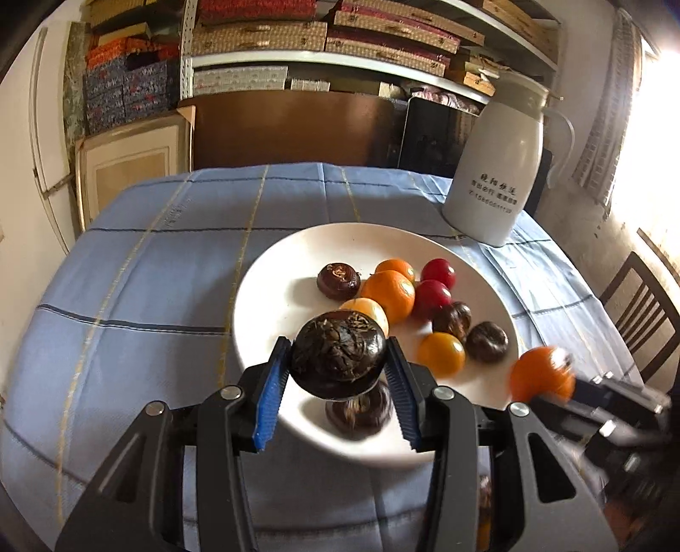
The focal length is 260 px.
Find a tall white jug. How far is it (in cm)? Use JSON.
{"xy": [497, 169], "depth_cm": 31.6}
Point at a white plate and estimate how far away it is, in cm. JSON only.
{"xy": [277, 297], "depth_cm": 23.2}
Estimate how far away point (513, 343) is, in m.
0.197
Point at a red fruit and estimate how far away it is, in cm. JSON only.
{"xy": [433, 296], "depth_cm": 21.8}
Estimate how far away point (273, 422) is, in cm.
8.1
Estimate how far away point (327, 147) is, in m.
0.990
